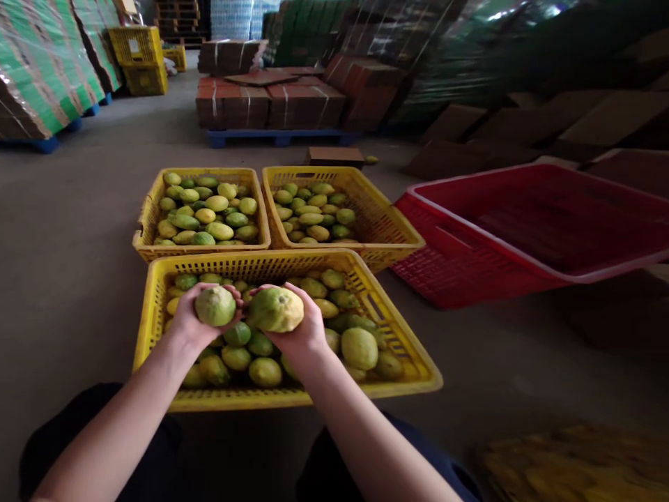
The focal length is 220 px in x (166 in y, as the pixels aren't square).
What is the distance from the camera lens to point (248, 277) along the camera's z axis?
2.021 ft

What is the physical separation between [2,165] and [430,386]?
2108mm

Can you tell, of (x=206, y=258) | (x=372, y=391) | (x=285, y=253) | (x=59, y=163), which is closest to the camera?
(x=372, y=391)

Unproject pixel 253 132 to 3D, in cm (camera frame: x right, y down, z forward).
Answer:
(-43.9, -96.7, 128.6)

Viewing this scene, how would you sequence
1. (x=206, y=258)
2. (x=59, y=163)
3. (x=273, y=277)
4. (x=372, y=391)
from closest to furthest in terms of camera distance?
(x=372, y=391) → (x=206, y=258) → (x=273, y=277) → (x=59, y=163)

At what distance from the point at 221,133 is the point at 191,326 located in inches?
61.06

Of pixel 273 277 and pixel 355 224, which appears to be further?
pixel 355 224

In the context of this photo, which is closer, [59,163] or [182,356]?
[182,356]

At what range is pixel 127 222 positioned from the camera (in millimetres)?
696

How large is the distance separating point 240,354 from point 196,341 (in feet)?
0.868

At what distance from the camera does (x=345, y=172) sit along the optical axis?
36.54 inches

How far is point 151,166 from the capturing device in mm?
1038

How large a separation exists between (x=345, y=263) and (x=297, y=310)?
0.376 meters

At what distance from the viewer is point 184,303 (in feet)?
0.780

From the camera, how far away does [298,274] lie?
687mm

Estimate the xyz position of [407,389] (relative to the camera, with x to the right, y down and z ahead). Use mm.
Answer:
(98, 286, 451)

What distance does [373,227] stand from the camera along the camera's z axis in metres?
0.885

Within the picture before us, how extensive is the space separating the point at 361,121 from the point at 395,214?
1.248m

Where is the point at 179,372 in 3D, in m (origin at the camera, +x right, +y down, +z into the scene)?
(-0.159, 0.188, 0.210)

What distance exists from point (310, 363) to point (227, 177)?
0.810 metres

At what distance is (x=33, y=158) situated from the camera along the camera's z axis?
2.251ft

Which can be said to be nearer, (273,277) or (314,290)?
(314,290)

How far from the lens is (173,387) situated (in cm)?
20.5
